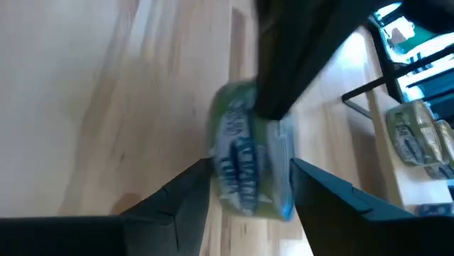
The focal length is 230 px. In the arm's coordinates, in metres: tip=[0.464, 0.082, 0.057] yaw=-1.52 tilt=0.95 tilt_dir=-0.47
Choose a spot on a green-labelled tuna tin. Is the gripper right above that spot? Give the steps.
Green-labelled tuna tin: at (250, 139)
Where the gripper would land: (254, 167)
Gap right in the picture ≈ -0.006 m
Gap up in the picture ≈ 0.011 m
Picture right, in the arm's axes = (cos(yaw), sin(yaw)) = (cos(-1.52), sin(-1.52)) = (0.051, -0.999)
Picture up, in the arm's axes = (-sin(yaw), cos(yaw)) = (0.999, 0.051)
Move = gap right × picture right + gap up × picture up = -0.006 × (0.051, -0.999) + 0.011 × (0.999, 0.051) = (0.011, 0.007) m
Goal = tip + move = (0.464, 0.082) + (0.011, 0.007) = (0.475, 0.089) m
Length of the move = √(0.011² + 0.007²) = 0.013 m
Lined up (within 0.02 m)? 0.013 < 0.02, so yes
